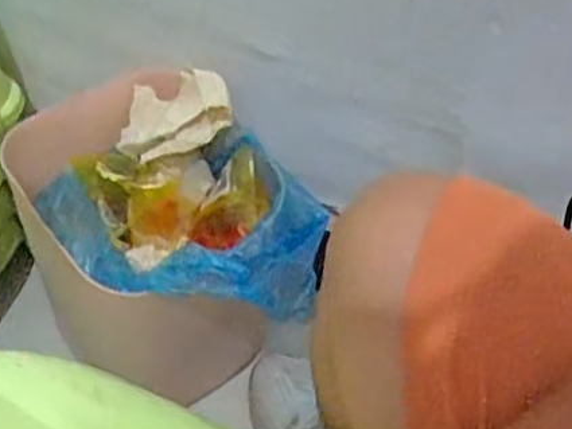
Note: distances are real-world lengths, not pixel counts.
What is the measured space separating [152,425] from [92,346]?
1.192 feet

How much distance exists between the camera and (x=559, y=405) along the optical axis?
356mm

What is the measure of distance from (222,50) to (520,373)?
473 millimetres

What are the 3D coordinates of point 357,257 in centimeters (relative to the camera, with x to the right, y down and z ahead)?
(3.7, 2.2, 41.1)

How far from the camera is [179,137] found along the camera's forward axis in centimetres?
71.0

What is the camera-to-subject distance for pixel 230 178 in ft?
2.19

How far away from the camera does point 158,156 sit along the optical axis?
0.73 m

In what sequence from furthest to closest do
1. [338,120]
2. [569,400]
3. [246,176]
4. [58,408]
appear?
[338,120]
[246,176]
[58,408]
[569,400]

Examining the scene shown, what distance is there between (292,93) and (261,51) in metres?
0.06

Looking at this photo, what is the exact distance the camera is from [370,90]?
2.311 ft

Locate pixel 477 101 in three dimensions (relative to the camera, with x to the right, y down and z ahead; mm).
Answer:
(166, -98, 691)

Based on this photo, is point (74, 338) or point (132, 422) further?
point (74, 338)

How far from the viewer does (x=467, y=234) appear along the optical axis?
400 millimetres

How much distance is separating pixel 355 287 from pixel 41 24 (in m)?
0.52

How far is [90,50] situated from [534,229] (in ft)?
1.76

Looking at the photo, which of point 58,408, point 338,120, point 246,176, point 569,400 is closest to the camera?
point 569,400

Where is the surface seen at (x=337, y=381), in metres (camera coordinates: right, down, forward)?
(0.029, 0.096, 0.452)

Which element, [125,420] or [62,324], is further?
[62,324]

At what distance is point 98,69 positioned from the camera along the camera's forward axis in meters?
0.82

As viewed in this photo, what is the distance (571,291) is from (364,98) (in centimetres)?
37.7

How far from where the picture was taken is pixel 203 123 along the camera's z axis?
695 millimetres

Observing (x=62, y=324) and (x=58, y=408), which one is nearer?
(x=58, y=408)

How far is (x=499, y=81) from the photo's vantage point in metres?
0.66
